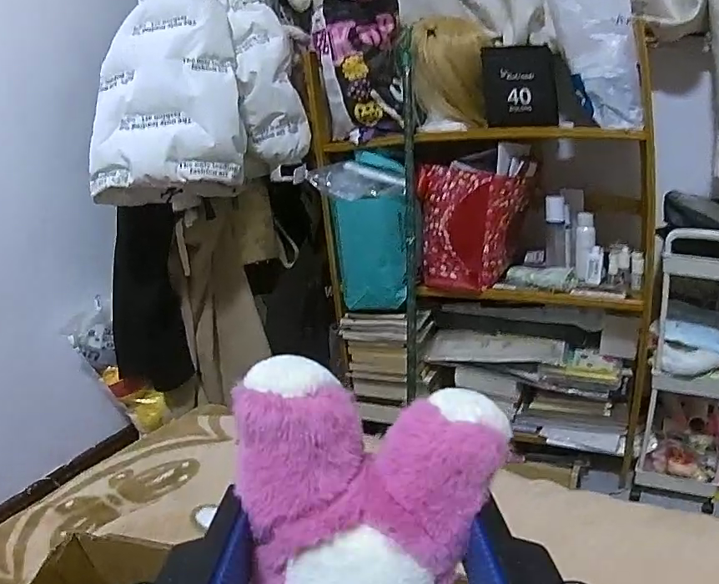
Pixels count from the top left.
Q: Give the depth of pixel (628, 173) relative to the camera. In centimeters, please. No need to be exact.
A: 106 centimeters from the camera.
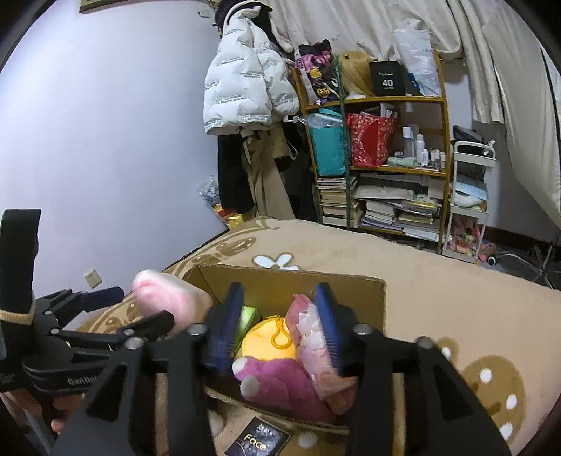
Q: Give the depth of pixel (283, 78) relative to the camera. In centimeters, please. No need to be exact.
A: 82 centimeters from the camera.
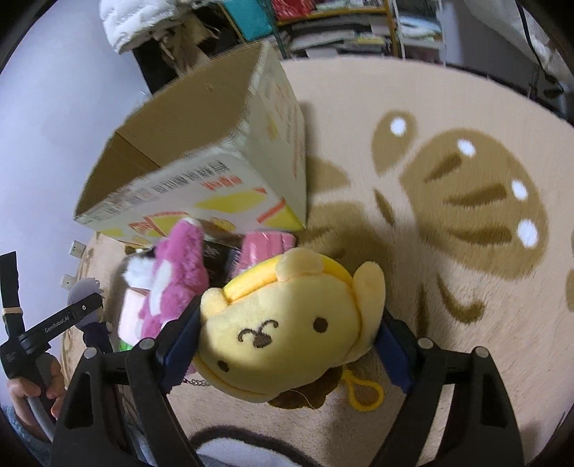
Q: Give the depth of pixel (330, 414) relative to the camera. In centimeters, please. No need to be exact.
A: 12 centimeters from the camera.
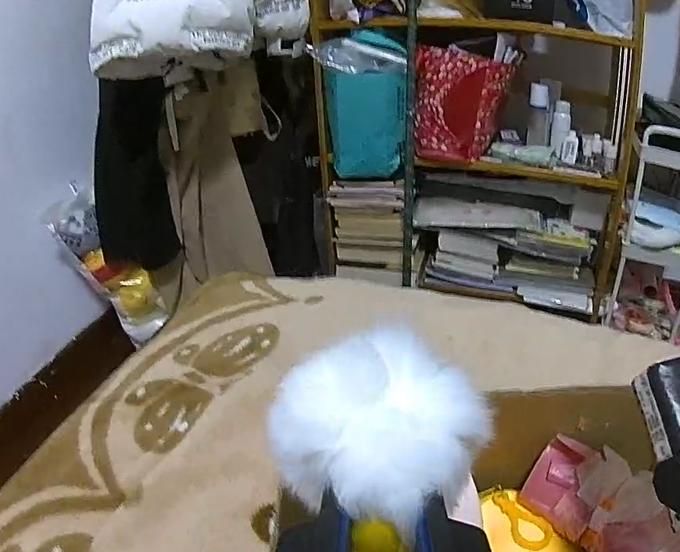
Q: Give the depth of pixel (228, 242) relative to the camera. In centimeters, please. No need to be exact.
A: 116 centimeters from the camera.
